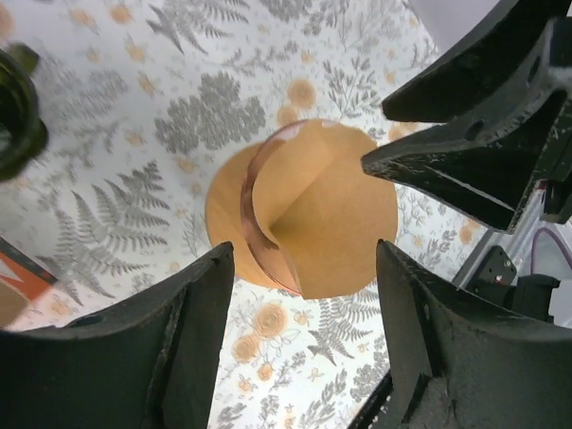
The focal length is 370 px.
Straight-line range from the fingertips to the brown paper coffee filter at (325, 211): 0.135 m.
